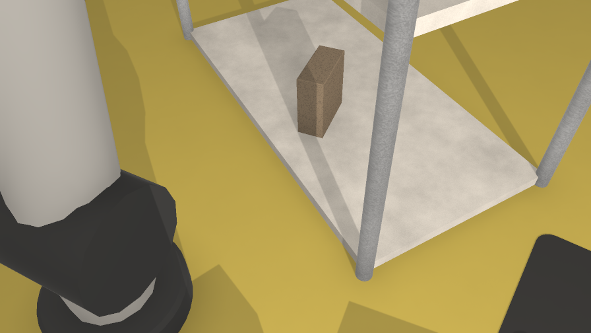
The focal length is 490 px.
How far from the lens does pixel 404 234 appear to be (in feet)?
1.608

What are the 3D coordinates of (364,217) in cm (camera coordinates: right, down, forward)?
(5.6, 4.2, 40.4)

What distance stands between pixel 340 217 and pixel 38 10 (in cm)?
34.0

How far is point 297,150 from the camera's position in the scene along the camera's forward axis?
0.573m

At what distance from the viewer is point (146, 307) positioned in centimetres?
41.9

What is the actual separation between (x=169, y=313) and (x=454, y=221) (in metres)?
0.288

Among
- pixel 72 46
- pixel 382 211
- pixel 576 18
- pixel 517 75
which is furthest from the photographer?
pixel 576 18

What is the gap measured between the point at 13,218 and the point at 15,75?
116 millimetres

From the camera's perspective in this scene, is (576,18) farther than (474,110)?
Yes

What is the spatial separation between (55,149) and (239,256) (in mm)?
242

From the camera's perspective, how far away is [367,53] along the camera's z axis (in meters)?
0.702

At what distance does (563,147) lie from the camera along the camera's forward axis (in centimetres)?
49.8

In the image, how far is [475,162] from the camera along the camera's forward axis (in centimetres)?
55.4

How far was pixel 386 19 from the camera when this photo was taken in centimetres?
27.6

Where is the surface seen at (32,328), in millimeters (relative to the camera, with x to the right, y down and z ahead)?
(-237, 146, 446)

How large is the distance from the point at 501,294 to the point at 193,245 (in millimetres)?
300

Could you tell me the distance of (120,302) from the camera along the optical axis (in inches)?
14.12

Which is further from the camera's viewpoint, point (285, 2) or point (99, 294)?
point (285, 2)

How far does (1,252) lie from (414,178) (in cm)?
39.0

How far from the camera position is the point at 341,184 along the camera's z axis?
0.537 meters

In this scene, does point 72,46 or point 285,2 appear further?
point 285,2

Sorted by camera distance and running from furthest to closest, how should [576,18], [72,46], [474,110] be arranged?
[576,18]
[474,110]
[72,46]

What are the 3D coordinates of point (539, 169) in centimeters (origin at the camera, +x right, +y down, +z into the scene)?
(26.2, 0.3, 53.3)
